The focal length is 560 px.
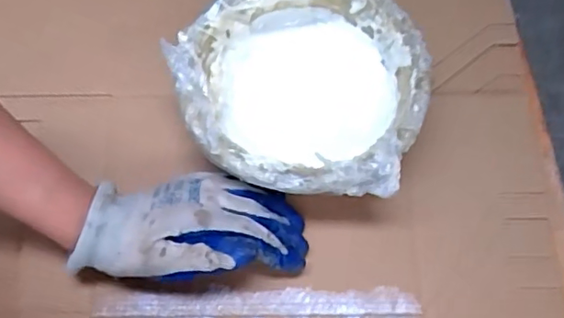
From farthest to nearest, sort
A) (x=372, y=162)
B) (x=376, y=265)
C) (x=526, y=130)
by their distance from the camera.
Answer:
(x=526, y=130), (x=376, y=265), (x=372, y=162)

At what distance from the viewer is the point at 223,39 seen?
1.546 feet

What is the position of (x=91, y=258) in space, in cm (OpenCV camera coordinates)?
(-13.6, 7.1, 40.1)

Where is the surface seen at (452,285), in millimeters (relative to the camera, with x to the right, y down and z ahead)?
(136, 101, 456)

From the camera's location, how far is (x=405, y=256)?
0.458 metres

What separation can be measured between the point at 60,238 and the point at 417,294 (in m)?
0.277

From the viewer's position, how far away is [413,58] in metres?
0.445

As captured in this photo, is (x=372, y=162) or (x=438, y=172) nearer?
(x=372, y=162)

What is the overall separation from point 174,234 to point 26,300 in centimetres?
15.0

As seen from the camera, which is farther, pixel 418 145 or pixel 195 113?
pixel 418 145

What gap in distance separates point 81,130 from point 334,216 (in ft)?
0.776

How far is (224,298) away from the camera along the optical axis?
1.447 ft

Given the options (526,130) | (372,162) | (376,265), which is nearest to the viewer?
(372,162)

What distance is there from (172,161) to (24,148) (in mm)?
137

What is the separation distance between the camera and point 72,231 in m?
0.397

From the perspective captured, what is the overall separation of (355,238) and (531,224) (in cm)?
14.7

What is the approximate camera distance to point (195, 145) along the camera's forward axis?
0.484 metres

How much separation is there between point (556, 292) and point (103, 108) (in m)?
0.411

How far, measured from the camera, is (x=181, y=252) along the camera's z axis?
38.6cm

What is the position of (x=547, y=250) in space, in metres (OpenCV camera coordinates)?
(0.216, 0.074, 0.465)

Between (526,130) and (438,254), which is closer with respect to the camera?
(438,254)

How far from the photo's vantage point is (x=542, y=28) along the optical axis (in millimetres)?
1477

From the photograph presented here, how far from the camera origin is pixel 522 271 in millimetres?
460
